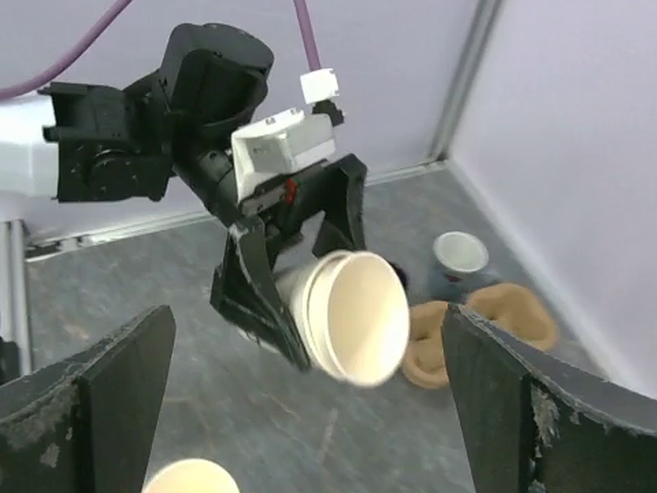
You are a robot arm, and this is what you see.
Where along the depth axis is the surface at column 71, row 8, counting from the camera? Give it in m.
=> 0.599 m
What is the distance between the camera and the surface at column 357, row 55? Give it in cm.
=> 80.5 cm
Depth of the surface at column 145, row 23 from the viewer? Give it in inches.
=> 25.4 in
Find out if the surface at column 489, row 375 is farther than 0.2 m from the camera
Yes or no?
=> no
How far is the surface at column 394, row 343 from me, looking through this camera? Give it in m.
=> 0.389 m
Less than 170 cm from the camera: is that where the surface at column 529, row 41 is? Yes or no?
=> yes
